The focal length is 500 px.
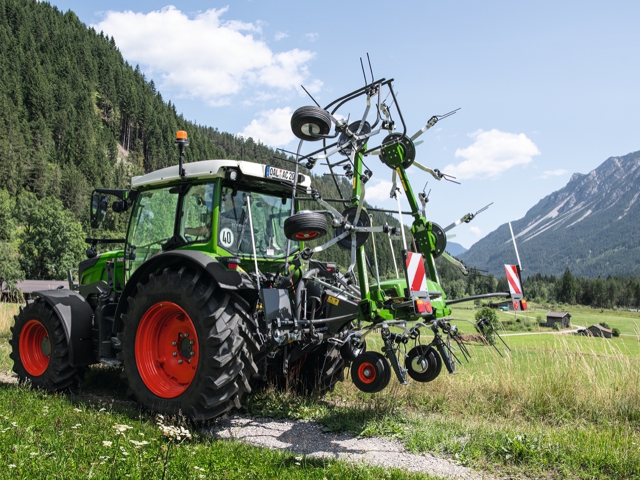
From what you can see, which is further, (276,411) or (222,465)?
(276,411)

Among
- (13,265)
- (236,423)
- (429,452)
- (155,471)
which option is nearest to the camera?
(155,471)

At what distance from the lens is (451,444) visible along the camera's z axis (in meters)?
4.21

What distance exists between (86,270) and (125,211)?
1.27m

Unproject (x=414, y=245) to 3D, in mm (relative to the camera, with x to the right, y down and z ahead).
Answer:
(916, 57, 4877)

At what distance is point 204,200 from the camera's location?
5377mm

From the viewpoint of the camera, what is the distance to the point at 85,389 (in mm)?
6411

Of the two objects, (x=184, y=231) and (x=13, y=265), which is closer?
(x=184, y=231)

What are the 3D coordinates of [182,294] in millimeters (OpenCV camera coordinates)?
(-1286, 508, 4741)

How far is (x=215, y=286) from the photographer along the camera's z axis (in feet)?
15.5

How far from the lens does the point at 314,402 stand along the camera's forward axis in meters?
5.66

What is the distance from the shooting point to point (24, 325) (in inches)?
252

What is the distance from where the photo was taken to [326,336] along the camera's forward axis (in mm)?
5078

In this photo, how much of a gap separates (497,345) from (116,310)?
4371 millimetres

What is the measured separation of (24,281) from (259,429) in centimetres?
5817

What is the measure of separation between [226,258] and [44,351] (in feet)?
10.2

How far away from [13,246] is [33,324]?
214ft

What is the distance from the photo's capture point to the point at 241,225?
545 centimetres

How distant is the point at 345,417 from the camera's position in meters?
5.03

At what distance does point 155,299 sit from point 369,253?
7.85 ft

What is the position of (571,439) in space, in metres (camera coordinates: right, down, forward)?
(2.07, 1.64, 4.12)

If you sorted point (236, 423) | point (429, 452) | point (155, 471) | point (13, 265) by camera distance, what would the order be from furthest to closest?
point (13, 265) > point (236, 423) > point (429, 452) > point (155, 471)

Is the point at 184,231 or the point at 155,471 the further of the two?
the point at 184,231
